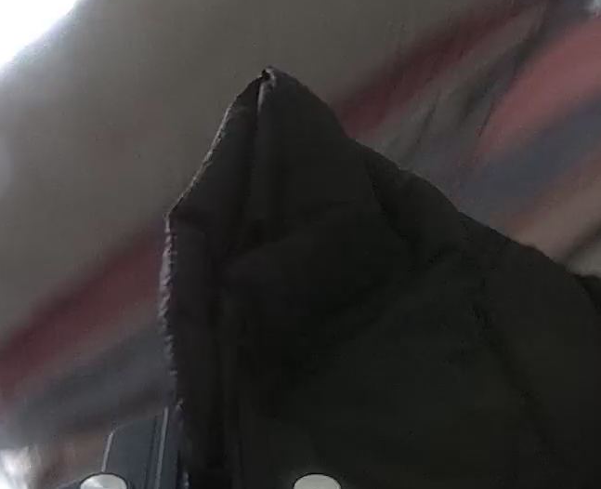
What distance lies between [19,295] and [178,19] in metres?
0.288

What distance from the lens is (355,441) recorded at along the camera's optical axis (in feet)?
0.460

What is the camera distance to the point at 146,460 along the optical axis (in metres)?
0.083

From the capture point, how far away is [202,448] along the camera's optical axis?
0.084 metres

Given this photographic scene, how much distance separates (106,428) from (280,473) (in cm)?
56.9

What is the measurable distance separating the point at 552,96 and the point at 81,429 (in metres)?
0.584

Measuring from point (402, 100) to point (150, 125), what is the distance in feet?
0.684

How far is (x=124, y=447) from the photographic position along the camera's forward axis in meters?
0.085

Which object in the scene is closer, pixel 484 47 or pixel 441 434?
pixel 441 434

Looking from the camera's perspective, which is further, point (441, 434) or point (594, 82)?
point (594, 82)

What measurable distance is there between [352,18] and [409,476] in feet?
1.215

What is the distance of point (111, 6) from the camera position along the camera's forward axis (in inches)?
16.38

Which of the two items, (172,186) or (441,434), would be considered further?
(172,186)

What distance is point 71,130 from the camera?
16.53 inches

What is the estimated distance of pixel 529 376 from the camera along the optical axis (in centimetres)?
14.8

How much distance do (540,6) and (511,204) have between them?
0.602ft

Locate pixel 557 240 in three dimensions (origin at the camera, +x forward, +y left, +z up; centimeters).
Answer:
(48.0, -23.3, 0.3)

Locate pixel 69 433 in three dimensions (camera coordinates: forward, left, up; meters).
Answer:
(0.587, 0.256, -0.217)

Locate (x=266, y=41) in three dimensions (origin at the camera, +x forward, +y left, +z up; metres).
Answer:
(0.420, 0.023, 0.155)

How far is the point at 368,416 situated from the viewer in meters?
0.141

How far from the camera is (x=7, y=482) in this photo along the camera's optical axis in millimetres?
793
